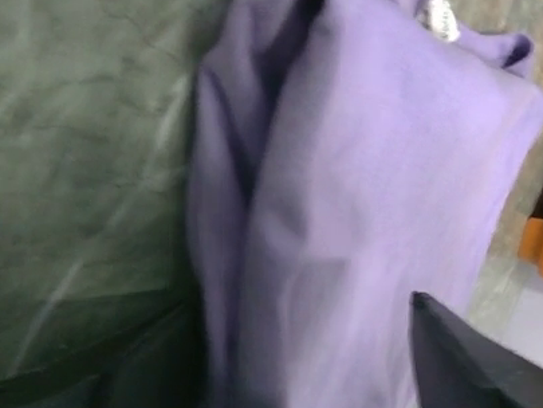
closest to lens, pixel (180, 278) or pixel (386, 10): pixel (386, 10)
closest to lens, pixel (12, 316) or pixel (196, 399): pixel (12, 316)
closest to lens, pixel (516, 207) or pixel (520, 350): pixel (516, 207)
